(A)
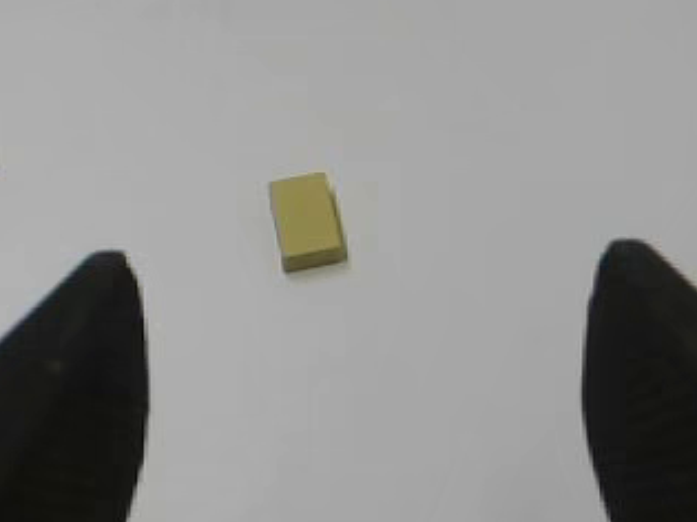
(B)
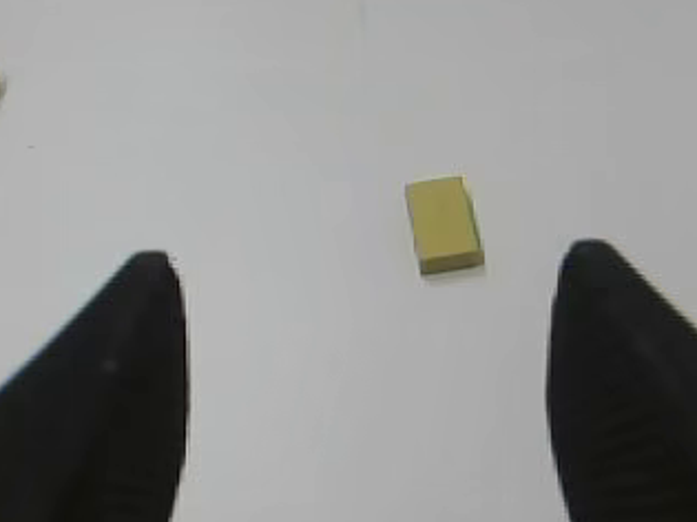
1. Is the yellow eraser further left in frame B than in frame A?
no
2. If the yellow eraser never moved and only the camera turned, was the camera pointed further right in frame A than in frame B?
yes
